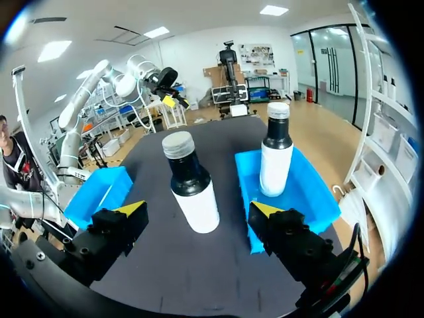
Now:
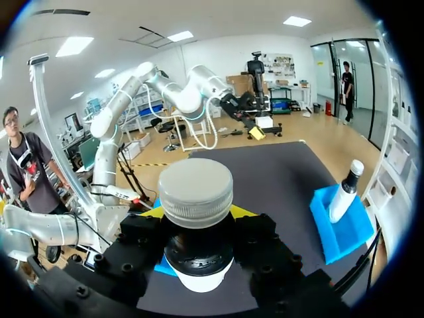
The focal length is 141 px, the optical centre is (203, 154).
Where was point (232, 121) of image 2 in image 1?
[211, 112]
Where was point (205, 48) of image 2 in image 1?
[181, 42]
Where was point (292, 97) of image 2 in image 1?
[271, 86]
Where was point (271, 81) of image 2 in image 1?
[249, 70]
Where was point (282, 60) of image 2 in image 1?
[260, 50]
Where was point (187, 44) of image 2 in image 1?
[164, 39]
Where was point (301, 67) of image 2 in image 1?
[280, 57]
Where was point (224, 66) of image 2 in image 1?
[201, 59]
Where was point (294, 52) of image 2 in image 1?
[273, 41]
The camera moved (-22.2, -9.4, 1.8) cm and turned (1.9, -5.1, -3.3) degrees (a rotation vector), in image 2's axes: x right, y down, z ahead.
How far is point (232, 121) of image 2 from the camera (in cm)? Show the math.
In image 1: (211, 112)
Lens distortion: small
With the camera's turn undone = (211, 112) rotated by (-1.9, 5.1, 3.3) degrees = (226, 118)
Parallax in x = 226 - 232 = -6 px, too small to triangulate
Depth ≈ 342.3 cm
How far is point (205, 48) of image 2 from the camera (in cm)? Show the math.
In image 1: (181, 42)
Lens distortion: too large to triangulate
Depth ≈ 328.1 cm
